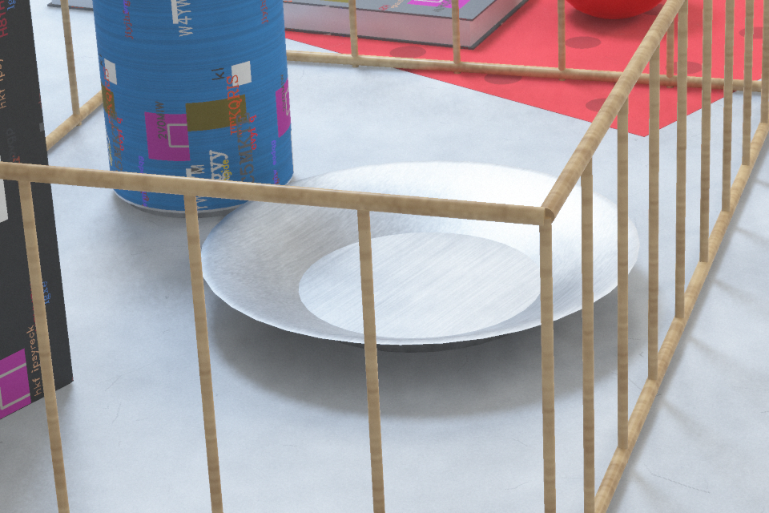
- Pick the farther one: the plate at (412,257) or the spot at pixel (310,508).
- That would be the plate at (412,257).
- distance from camera to the spot at pixel (133,202)?
- Maybe 896 millimeters.
- How far is the spot at pixel (497,12) from where the picture was taken?
- Around 1084 millimeters.
- Is it the spot at pixel (22,284) or the spot at pixel (65,268) that's closer to the camera?
- It looks like the spot at pixel (22,284) is nearer.
- What's the range from the camera to the spot at pixel (170,148)?
- Maybe 877 millimeters.
